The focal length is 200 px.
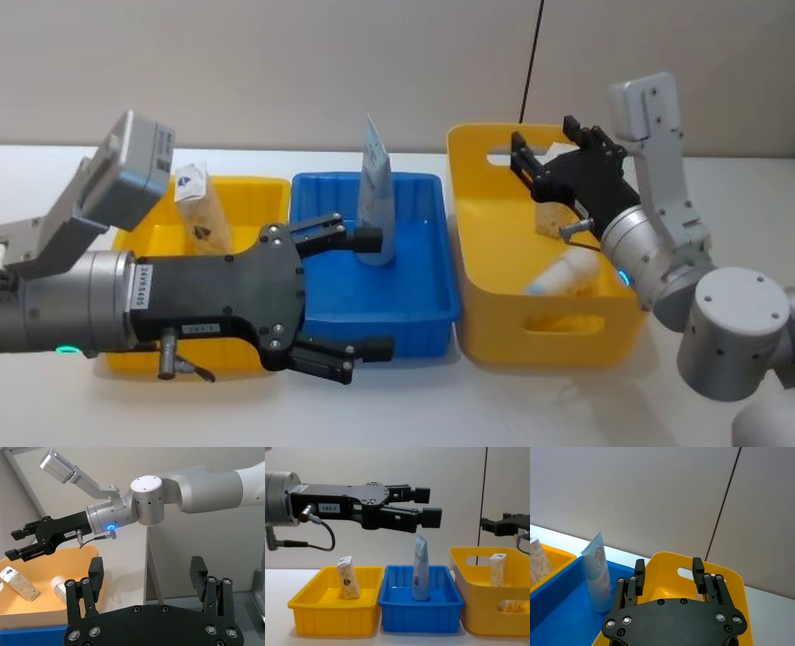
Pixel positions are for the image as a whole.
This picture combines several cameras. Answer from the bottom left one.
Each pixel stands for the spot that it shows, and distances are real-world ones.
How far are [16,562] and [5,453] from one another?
472 millimetres

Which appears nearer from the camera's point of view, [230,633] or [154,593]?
[230,633]

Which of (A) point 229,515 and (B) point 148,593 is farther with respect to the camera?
(B) point 148,593

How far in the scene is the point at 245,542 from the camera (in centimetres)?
103.0

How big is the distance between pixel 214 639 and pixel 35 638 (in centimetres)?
44.0

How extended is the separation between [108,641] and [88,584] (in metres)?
0.056

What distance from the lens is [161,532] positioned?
3.332ft

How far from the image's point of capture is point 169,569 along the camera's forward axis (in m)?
1.183

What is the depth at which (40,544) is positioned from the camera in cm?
33.8

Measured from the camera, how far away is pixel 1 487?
2.499 feet

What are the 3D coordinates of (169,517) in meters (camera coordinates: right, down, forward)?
(0.179, -0.139, 0.958)

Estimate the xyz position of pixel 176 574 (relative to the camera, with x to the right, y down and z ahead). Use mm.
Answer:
(266, 171, 1210)

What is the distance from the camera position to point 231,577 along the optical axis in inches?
47.58

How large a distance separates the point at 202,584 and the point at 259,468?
1.042 ft

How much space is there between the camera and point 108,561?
691mm

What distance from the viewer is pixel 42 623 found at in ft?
1.378

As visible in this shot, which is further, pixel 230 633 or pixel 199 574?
pixel 199 574
